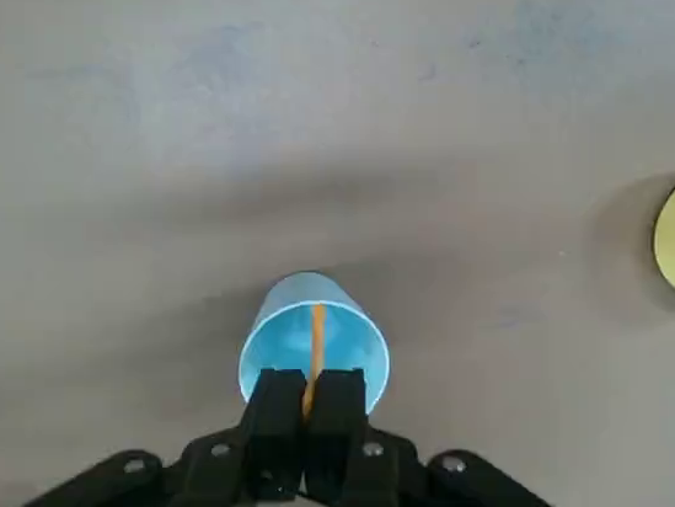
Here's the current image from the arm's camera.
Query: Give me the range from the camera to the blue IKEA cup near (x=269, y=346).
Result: Roughly 29.4 centimetres
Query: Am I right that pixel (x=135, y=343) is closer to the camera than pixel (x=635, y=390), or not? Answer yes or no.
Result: Yes
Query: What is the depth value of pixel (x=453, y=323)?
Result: Roughly 33.3 centimetres
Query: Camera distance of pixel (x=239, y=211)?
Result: Roughly 29.5 centimetres
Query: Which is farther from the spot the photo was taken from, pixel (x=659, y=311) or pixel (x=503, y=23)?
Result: Pixel (x=659, y=311)
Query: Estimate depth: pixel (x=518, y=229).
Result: Roughly 32.3 centimetres
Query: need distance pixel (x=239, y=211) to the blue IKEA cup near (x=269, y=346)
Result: Roughly 8.6 centimetres
